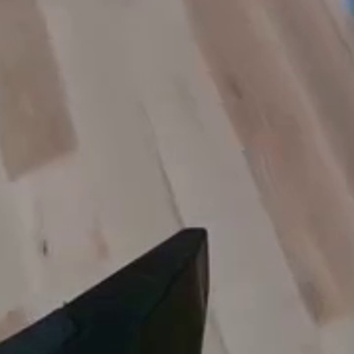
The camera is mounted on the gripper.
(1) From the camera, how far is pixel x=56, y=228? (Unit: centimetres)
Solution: The camera is 37.7 centimetres from pixel x=56, y=228.
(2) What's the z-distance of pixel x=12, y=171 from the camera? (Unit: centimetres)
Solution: About 40.0 centimetres from the camera.
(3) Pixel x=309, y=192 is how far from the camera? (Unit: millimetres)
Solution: It's roughly 332 millimetres from the lens.
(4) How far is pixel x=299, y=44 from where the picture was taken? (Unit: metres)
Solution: The depth is 0.363 metres.
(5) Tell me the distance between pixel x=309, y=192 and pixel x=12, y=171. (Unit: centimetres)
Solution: Estimated: 17.7 centimetres.
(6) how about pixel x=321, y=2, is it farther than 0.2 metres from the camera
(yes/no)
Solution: Yes.
